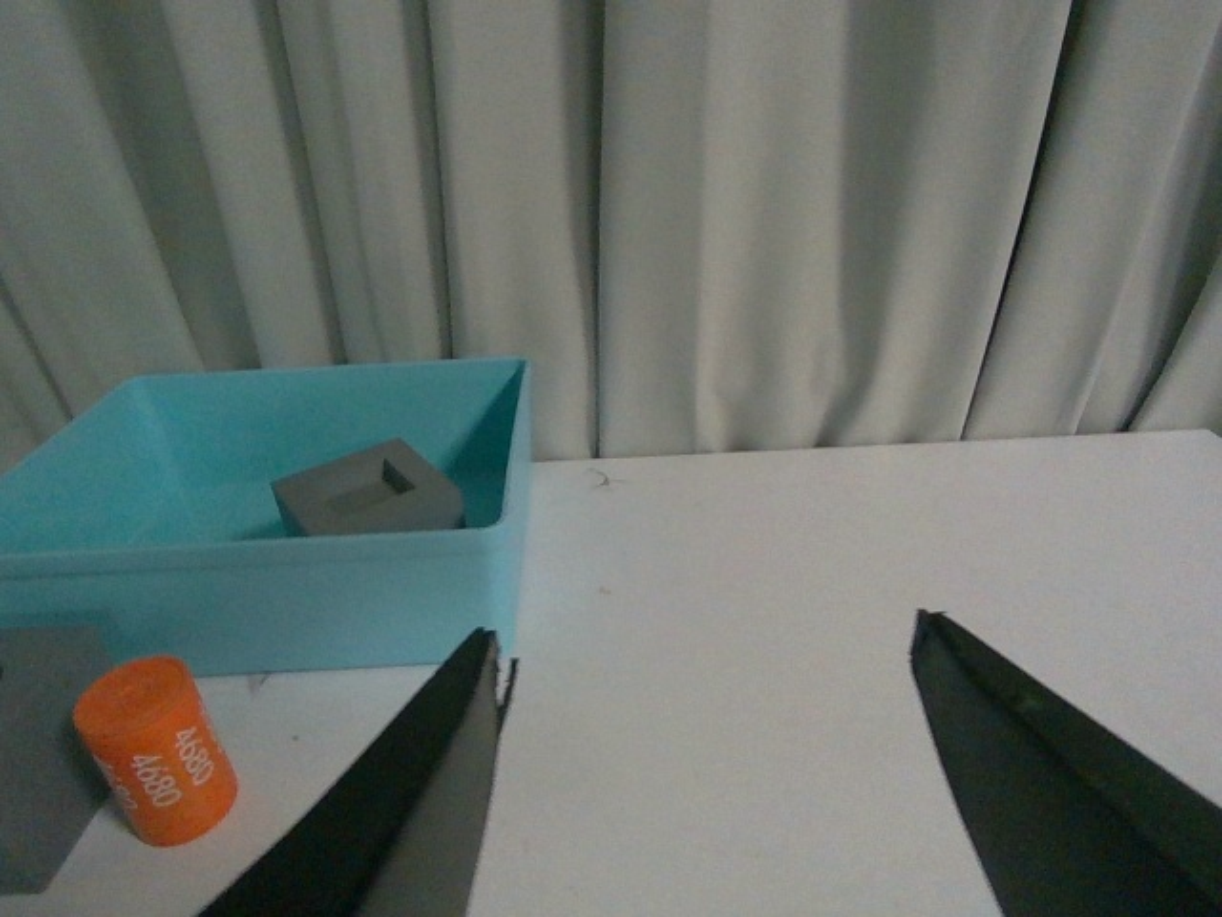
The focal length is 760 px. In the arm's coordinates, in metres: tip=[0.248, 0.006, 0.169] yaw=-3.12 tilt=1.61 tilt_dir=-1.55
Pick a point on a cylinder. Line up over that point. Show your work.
Cylinder: at (159, 751)
Spot straight below the gripper: below the picture
Gap right in the picture ≈ -0.214 m
Gap up in the picture ≈ 0.157 m
Picture right, in the arm's axes = (cos(yaw), sin(yaw)) = (cos(-3.12), sin(-3.12)) = (-1.000, -0.022)
Picture up, in the arm's axes = (-sin(yaw), cos(yaw)) = (0.022, -1.000)
Move = gap right · picture right + gap up · picture up = -0.214 · (-1.000, -0.022) + 0.157 · (0.022, -1.000) = (0.217, -0.152) m
Target = tip + move = (0.248, 0.006) + (0.217, -0.152) = (0.465, -0.146) m
Length of the move = √(0.217² + (-0.152)²) = 0.265 m
Lined up already (within 0.02 m)? 0.265 ≥ 0.02, so no
